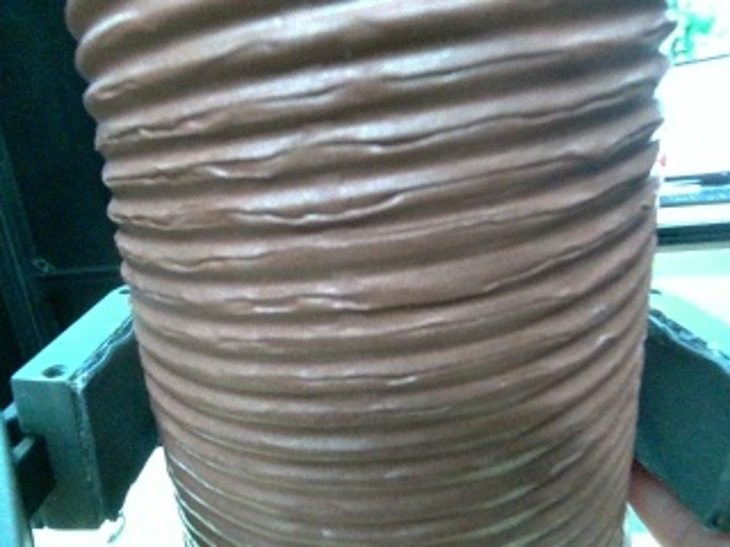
Question: Quick one: point [728, 35] or point [33, 240], which is farther out from the camera?
[A] point [33, 240] [B] point [728, 35]
Answer: B

Question: Estimate depth: point [696, 80].
[A] 1610 mm [B] 847 mm
Answer: A

Question: Which one is more in the foreground, point [37, 51] or point [28, 420]?
[A] point [37, 51] [B] point [28, 420]
Answer: B

